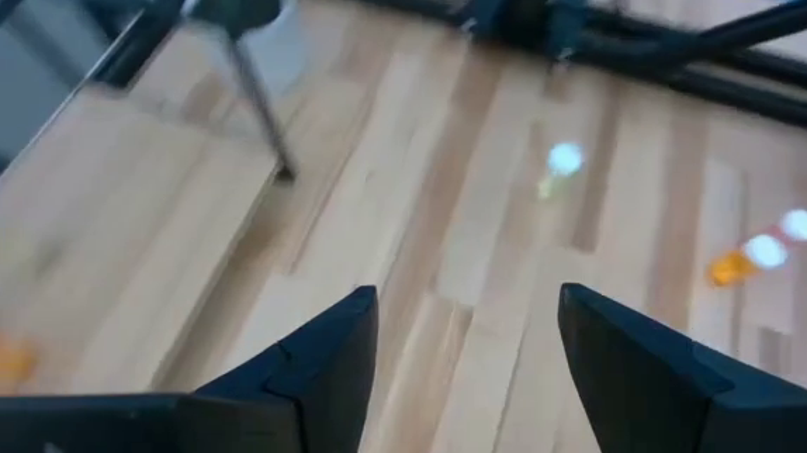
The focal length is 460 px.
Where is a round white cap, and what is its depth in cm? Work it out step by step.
Pixel: (764, 249)
Endpoints: (752, 237), (780, 265)
Size in the image = √((780 - 752)² + (265 - 237)²) = 40 px
True size ≈ 2.9 cm
Distance from the camera = focal length · true size / size in the image = 460 · 2.9 / 40 = 33.4 cm
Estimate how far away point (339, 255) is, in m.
0.402
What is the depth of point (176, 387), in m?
0.352
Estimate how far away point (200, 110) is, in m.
0.454
